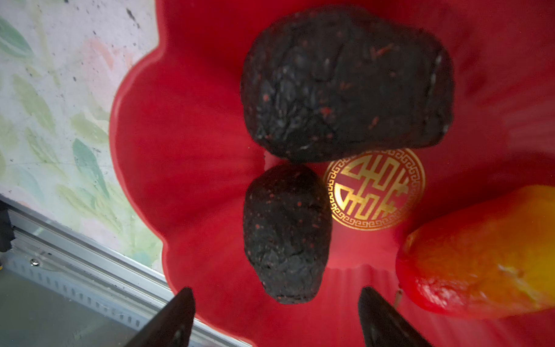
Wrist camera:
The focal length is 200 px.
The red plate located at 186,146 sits 10.4 cm from the camera.
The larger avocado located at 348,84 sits 5.6 cm from the camera.
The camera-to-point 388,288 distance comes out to 14.7 cm.
